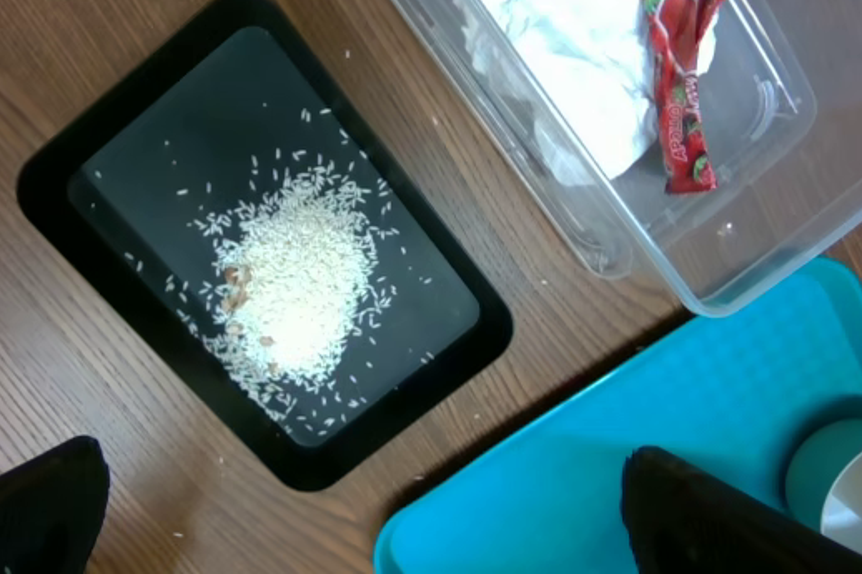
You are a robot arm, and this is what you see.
Input: Could you tell me how long the black tray is in the real world? Use centimeters. Just the number.
Output: 29.8
Input: Let's figure out how wide the black tray is. Use centimeters. Just the number.
Output: 20.7
